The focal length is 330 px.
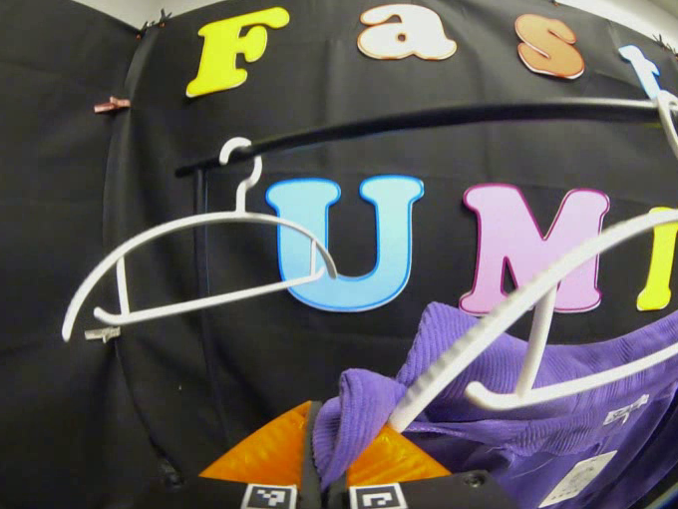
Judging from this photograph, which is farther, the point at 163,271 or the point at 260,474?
the point at 163,271

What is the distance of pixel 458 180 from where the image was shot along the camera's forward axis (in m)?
0.607

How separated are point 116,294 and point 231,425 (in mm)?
540

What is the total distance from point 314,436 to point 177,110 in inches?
34.56

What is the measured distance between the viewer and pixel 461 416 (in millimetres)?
143

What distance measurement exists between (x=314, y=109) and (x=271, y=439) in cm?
70.2

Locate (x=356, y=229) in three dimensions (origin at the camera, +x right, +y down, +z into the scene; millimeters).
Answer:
(36, -59, 649)

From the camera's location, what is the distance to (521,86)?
55.6 cm

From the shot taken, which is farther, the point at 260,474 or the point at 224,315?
the point at 224,315

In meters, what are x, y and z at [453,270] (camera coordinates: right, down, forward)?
(0.235, 0.039, 0.625)

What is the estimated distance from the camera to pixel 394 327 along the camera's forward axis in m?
0.657

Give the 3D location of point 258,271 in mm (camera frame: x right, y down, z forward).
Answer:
(-178, 45, 689)

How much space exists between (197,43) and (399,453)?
3.469 ft

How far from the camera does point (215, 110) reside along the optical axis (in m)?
0.668

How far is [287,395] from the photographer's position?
2.326 feet

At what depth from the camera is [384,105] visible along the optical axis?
0.619 m

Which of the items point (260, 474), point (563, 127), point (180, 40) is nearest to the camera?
point (260, 474)

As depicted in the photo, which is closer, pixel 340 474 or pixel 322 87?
pixel 340 474

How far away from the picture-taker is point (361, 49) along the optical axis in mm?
612

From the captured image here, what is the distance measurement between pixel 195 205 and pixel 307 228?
30.8cm

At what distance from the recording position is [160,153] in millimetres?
699

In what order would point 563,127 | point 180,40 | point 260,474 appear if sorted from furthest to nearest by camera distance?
point 180,40 > point 563,127 > point 260,474

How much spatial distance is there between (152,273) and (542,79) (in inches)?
45.33
